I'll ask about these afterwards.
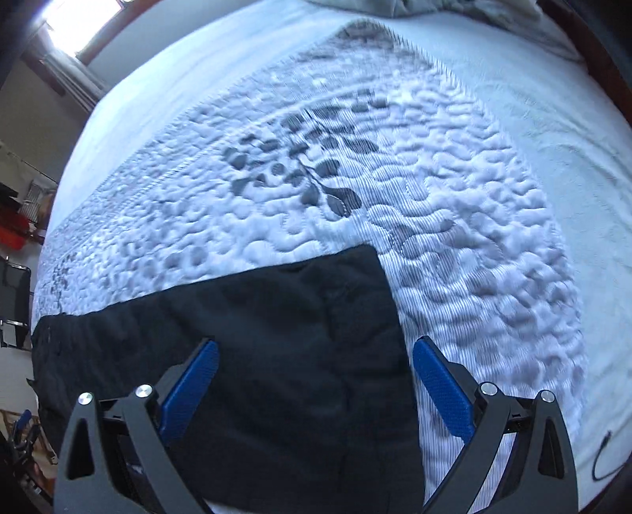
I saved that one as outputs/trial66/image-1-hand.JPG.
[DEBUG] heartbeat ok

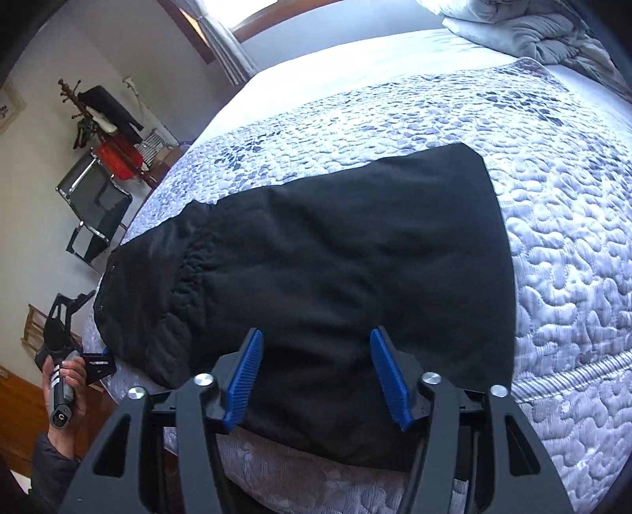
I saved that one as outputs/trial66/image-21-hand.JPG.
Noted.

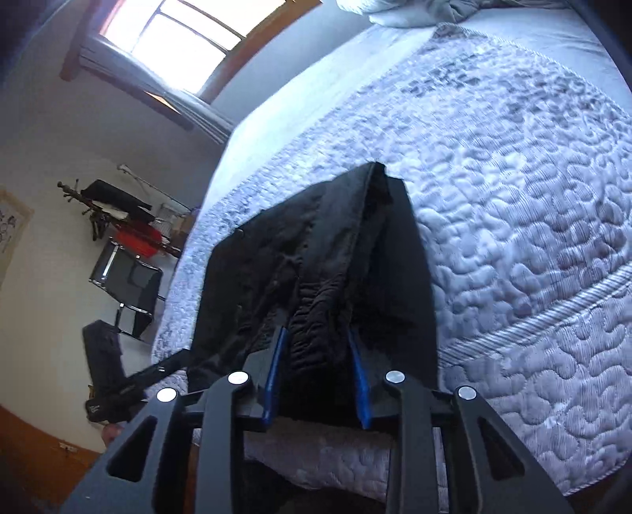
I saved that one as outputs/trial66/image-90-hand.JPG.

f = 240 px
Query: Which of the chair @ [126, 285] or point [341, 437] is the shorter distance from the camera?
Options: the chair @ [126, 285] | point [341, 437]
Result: point [341, 437]
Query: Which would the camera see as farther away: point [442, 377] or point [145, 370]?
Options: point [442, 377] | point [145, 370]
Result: point [145, 370]
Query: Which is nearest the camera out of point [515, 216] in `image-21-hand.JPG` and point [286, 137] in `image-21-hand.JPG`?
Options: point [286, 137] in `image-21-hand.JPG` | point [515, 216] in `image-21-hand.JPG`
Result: point [515, 216] in `image-21-hand.JPG`
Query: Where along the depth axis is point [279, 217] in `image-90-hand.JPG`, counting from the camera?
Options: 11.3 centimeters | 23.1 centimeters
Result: 23.1 centimeters
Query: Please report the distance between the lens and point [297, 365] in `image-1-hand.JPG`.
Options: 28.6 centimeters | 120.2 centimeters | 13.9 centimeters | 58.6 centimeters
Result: 13.9 centimeters
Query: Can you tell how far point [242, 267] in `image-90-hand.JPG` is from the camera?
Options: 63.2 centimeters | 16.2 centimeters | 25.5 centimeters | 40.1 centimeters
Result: 25.5 centimeters
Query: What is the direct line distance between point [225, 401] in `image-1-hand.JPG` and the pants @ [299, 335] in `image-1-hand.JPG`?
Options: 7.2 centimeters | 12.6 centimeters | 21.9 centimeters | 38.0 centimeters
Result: 7.2 centimeters
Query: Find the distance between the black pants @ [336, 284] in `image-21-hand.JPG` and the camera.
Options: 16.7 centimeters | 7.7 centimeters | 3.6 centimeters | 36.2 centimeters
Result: 16.7 centimeters
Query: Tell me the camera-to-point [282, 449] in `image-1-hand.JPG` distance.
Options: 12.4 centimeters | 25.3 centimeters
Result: 12.4 centimeters
